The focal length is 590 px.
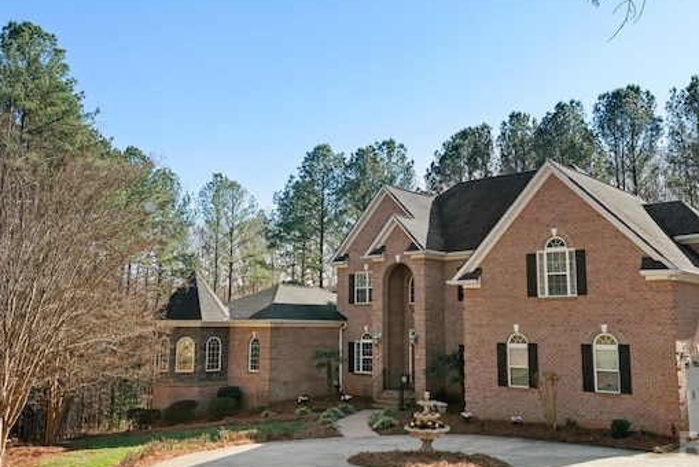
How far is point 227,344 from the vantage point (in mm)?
28632

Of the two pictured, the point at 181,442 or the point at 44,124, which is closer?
the point at 181,442

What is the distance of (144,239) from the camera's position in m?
23.7

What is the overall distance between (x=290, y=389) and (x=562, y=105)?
2525cm

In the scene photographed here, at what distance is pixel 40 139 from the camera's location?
2529cm

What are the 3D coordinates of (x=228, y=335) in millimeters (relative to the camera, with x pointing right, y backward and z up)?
(-5773, -28714, -4904)

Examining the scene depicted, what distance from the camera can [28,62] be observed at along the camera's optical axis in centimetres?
2529

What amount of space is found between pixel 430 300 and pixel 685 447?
11.0 m

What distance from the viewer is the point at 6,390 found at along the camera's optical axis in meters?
14.7

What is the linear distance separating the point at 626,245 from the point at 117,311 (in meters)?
16.8

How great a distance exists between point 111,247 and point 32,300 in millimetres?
5685

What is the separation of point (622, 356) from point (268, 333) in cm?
1591

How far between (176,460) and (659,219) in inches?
682

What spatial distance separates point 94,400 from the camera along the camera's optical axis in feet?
106

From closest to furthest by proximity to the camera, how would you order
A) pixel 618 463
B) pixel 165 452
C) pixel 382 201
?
pixel 618 463, pixel 165 452, pixel 382 201

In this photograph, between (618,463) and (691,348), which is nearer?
(618,463)

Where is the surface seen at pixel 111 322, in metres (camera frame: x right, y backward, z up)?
(-8.03, -20.48, -2.99)

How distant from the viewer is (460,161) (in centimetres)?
4367

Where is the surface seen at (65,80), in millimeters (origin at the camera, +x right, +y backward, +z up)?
(-12550, -26579, 6791)

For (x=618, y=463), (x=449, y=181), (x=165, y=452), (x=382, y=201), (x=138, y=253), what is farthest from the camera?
(x=449, y=181)

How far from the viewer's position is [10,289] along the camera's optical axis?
1437cm

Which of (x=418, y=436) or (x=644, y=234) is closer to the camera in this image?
(x=418, y=436)

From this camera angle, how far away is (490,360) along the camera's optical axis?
63.0ft
